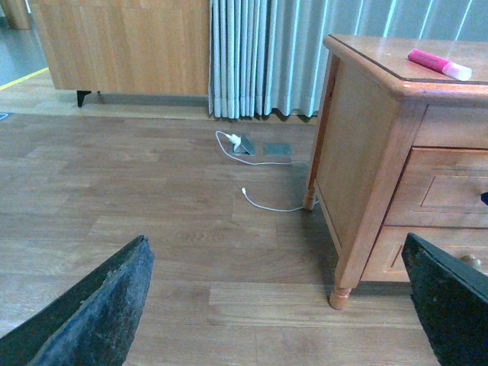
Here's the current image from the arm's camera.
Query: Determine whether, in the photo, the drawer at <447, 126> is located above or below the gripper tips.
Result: Above
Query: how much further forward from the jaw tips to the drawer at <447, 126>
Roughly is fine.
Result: Around 0.32 m
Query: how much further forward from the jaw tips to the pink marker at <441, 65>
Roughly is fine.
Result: Around 0.36 m
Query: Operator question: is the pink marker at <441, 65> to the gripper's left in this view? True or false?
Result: False
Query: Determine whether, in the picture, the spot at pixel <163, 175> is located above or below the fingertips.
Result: Above
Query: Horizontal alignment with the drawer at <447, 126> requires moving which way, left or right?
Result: Right
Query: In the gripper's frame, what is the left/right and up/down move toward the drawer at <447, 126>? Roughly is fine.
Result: Right by 0.27 m; down by 0.07 m
